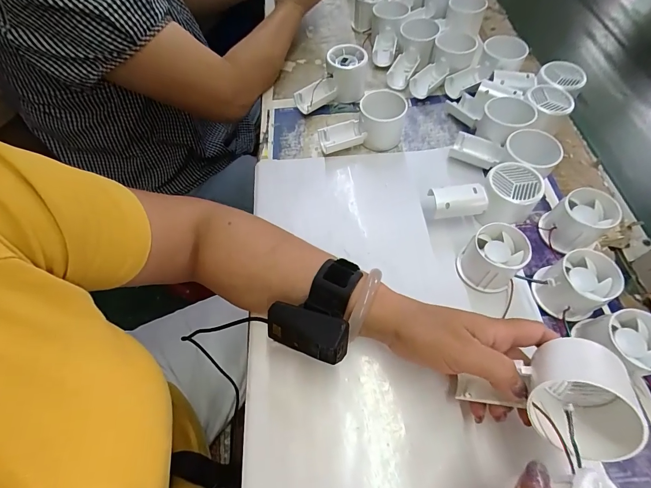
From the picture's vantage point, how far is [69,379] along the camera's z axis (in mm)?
188

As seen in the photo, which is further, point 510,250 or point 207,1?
point 207,1

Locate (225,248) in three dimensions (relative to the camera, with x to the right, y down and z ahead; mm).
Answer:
(-92, 4, 309)

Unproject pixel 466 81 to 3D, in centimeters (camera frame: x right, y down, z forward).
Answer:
(20.8, -23.9, 49.3)

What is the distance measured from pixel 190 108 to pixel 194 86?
40 mm

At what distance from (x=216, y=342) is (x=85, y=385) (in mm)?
312

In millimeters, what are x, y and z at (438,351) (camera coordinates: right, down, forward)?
(82, 79, 244)

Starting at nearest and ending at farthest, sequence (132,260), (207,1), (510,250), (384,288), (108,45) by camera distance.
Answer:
(132,260), (384,288), (510,250), (108,45), (207,1)

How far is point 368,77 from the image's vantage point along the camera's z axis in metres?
0.531

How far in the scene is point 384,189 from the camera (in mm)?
426

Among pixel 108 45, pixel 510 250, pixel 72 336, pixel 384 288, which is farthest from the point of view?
pixel 108 45

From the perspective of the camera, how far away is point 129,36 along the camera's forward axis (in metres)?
0.381

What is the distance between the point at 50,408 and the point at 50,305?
2.15 inches

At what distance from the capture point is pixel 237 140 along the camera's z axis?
72.0 cm

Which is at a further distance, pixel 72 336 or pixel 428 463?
pixel 428 463

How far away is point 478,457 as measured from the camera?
0.924 feet

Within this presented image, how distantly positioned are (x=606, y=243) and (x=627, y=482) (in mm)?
231

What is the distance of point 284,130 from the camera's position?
1.593ft

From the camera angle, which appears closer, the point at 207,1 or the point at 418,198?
the point at 418,198

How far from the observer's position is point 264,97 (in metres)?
0.517

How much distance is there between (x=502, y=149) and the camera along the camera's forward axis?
1.340 feet

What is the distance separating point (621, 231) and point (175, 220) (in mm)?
479

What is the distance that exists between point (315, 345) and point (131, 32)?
40.0 cm
